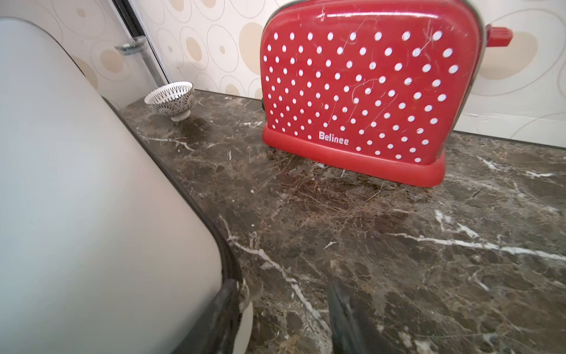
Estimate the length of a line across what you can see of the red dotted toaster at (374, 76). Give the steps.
Real size ≈ 23.7 cm
Edges: (260, 49), (465, 99)
Apparent size = √((465 - 260)² + (99 - 49)²) = 211 px
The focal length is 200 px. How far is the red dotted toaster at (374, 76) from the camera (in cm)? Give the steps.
Depth = focal length × real size / apparent size = 200 × 23.7 / 211 = 22.5 cm
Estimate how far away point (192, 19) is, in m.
0.512
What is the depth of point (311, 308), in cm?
19.5
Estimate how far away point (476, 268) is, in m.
0.197
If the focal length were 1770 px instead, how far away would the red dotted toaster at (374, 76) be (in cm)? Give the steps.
Depth = focal length × real size / apparent size = 1770 × 23.7 / 211 = 198.8 cm
